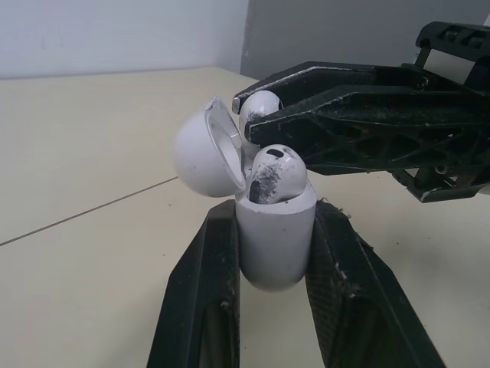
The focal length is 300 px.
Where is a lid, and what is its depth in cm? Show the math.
Location: (205, 149)
Edges: (203, 108), (211, 196)
Size in pixels = √((211 − 203)² + (196 − 108)²) = 88 px
Actual size ≈ 2.1 cm
Distance from the camera = focal length × actual size ÷ size in pixels = 300 × 2.1 ÷ 88 = 7.2 cm
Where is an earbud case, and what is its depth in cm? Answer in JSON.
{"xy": [274, 249], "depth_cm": 7.2}
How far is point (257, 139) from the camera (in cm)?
8.2
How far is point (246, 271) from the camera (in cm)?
7.8
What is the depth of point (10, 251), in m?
0.184
